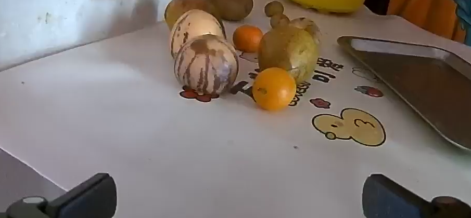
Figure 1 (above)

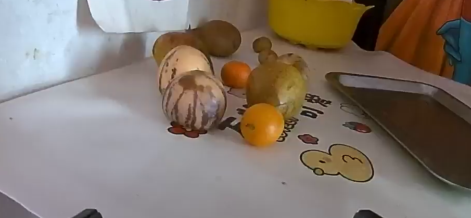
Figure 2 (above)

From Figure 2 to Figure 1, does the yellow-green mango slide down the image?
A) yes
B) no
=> B
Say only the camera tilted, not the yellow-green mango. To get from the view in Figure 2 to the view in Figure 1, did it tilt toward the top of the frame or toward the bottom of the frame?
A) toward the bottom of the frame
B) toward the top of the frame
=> A
